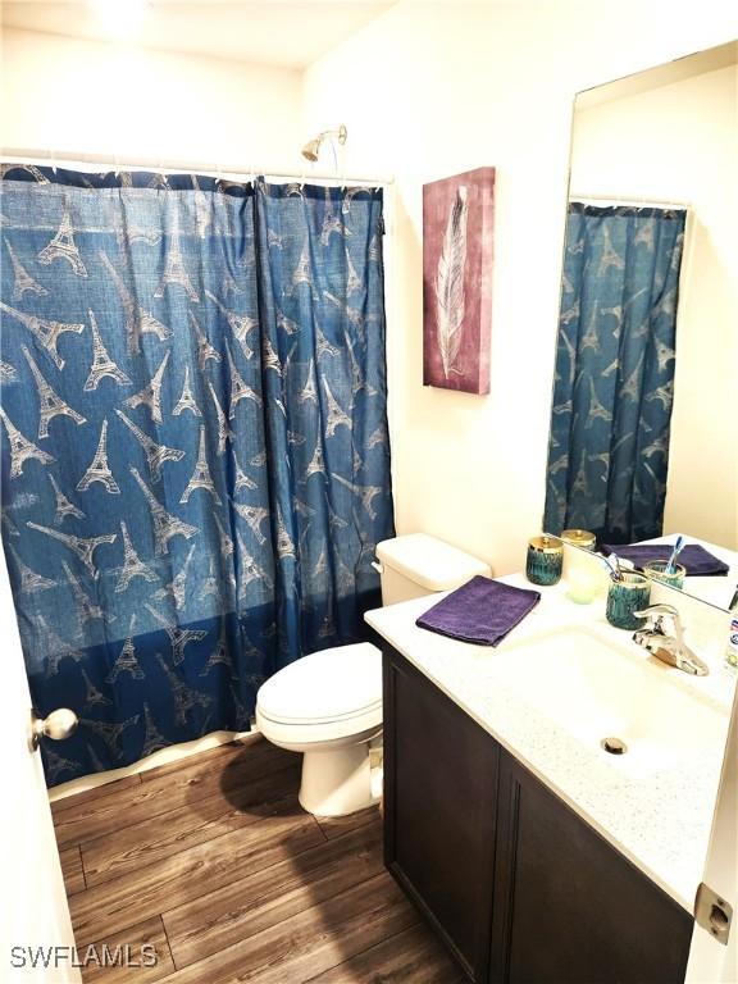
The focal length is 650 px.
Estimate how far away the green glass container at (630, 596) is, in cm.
157.5
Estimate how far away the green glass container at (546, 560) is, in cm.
184.1
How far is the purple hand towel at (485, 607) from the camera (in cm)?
168.8
